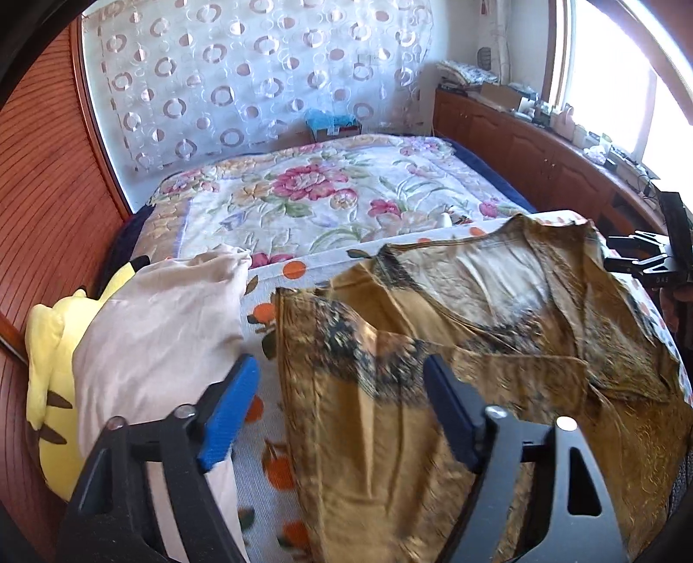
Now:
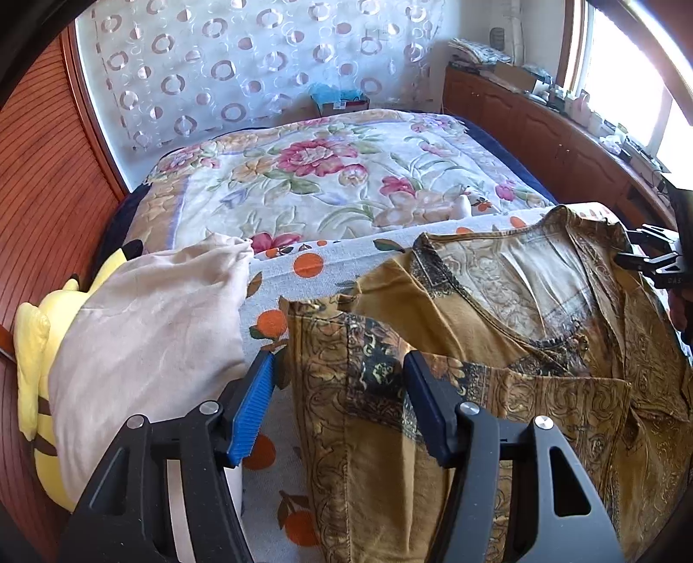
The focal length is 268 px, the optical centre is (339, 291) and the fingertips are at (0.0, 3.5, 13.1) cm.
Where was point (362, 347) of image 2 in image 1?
[327, 319]
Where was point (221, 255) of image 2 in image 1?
[227, 260]
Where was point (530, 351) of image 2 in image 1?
[478, 334]
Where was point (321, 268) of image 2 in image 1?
[304, 272]
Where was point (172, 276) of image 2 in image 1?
[188, 275]
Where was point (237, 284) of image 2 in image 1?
[239, 281]
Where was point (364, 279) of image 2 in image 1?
[336, 278]
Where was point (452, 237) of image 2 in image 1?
[412, 246]
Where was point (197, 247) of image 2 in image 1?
[207, 253]
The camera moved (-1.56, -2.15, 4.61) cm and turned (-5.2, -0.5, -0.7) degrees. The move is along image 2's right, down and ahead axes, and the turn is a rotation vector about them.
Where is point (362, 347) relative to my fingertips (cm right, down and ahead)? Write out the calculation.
Match in image 1: (327, 319)
Lens distortion: small
With the camera's turn undone = (327, 319) rotated by (5.2, 0.5, 0.7) degrees = (329, 294)
Disparity in y = 294 - 347 = -53 px
Pixels from centre = 294 - 291 = 3 px
Depth = (focal length · move down - pixels from centre · move ahead) / disparity = (268 · (-2.15) - 3 · 4.61) / (-53) = (-576.2 - 13.83) / (-53) = -590.03 / (-53) = 11.1 cm
Right of the camera = (x - centre x) · depth / focal length = (362 - 339) · 11.1 / 268 = 1.0 cm
Down from the camera = (y - centre y) · depth / focal length = (347 - 291) · 11.1 / 268 = 2.3 cm
From the fingertips = (right, down, depth) - fingertips = (1.0, 2.3, 11.1) - (0.0, 3.5, 13.1) = (1.0, -1.2, -2.0) cm
Would the fingertips close on that exact spot? maybe
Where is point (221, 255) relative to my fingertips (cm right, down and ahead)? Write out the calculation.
Match in image 1: (227, 260)
Lens distortion: small
With the camera's turn undone = (227, 260) rotated by (5.2, 0.5, 0.7) degrees = (229, 234)
Disparity in y = 234 - 255 = -21 px
Pixels from centre = 234 - 291 = -57 px
Depth = (focal length · move down - pixels from centre · move ahead) / disparity = (268 · (-2.15) - (-57) · 4.61) / (-21) = (-576.2 - (-262.77)) / (-21) = -313.43 / (-21) = 14.9 cm
Right of the camera ≈ -7.1 cm
Down from the camera ≈ -2.2 cm
From the fingertips = (right, down, depth) - fingertips = (-7.1, -2.2, 14.9) - (0.0, 3.5, 13.1) = (-7.1, -5.7, 1.8) cm
Would the fingertips close on that exact spot? no
